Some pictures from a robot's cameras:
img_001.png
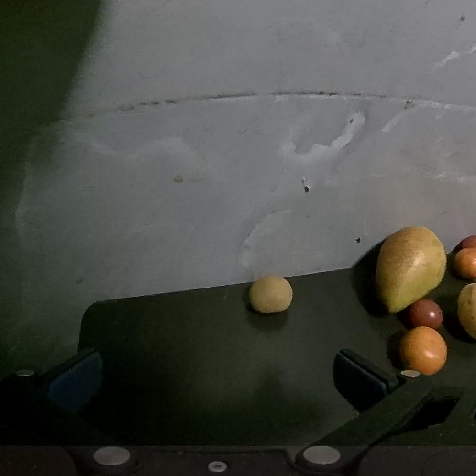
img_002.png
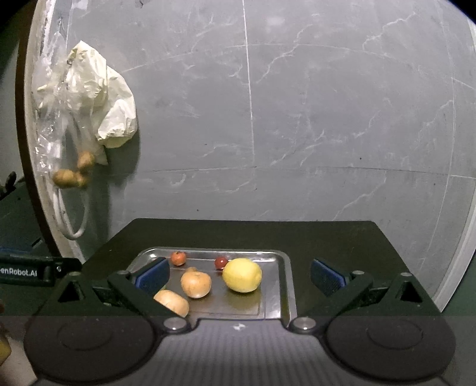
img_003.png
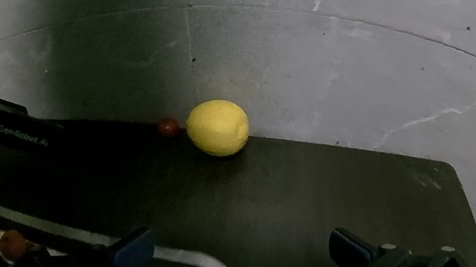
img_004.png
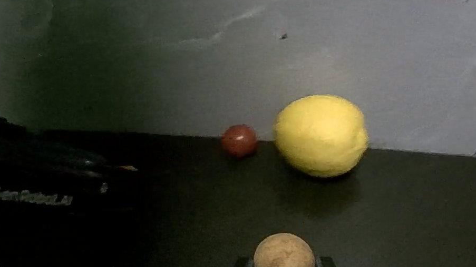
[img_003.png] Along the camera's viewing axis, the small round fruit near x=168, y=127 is 0.27 m out.
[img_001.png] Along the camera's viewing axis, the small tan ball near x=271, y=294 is 0.20 m out.
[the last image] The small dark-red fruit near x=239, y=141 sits 0.26 m from the camera.
